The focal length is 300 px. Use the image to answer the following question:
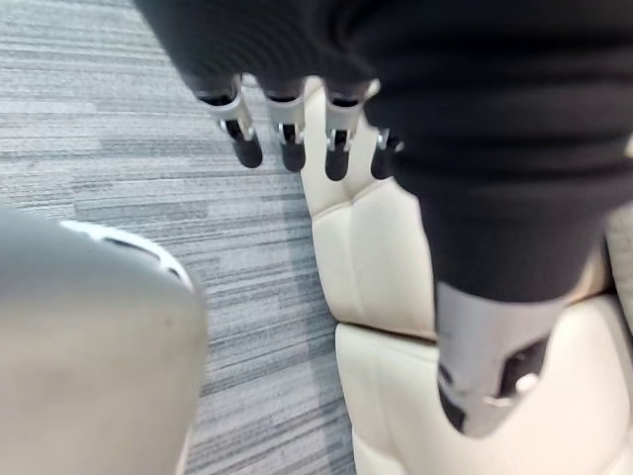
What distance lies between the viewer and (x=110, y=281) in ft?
0.512

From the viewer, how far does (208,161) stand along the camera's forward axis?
0.582m

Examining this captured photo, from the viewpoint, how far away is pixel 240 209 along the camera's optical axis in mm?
601

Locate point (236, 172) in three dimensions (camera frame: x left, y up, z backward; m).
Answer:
(0.176, 0.151, -0.604)

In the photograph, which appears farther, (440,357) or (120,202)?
(120,202)

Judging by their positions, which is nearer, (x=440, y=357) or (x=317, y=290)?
(x=440, y=357)

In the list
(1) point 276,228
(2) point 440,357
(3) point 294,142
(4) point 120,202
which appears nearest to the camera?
(2) point 440,357

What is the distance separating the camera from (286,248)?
0.636 metres

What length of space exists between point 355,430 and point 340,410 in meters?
0.121

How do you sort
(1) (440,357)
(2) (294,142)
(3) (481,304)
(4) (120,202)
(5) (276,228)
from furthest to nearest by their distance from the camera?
1. (5) (276,228)
2. (4) (120,202)
3. (2) (294,142)
4. (1) (440,357)
5. (3) (481,304)

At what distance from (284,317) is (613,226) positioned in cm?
55.1

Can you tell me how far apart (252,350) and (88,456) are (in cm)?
46.2

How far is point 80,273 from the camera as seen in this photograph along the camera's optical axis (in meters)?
0.143

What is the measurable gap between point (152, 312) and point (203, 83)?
147 mm

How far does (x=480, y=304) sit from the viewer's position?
0.224ft

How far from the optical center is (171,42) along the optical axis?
0.061 meters

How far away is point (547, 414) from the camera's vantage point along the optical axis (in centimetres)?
32.9

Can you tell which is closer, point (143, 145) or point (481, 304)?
point (481, 304)

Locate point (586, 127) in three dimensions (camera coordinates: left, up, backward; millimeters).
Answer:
(-41, 19, -46)

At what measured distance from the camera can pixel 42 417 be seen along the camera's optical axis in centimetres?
12.3

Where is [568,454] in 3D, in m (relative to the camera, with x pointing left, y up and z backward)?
(-0.278, -0.236, -0.333)

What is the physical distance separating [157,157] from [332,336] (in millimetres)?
501

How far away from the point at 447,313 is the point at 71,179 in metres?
0.623
